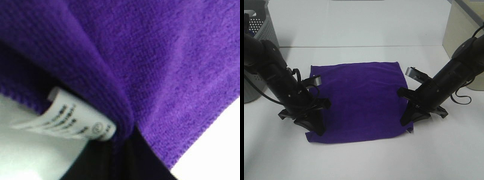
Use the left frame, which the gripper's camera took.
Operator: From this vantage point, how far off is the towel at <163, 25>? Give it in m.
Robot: 0.116 metres
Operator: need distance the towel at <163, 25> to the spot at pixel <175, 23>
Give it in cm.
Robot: 0.7 centimetres
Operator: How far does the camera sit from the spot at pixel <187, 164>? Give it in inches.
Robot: 7.0 inches
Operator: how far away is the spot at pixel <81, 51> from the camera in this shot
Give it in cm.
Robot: 9.7 centimetres
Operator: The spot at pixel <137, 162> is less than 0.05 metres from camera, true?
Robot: no
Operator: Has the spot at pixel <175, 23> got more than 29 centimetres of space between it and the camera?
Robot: no
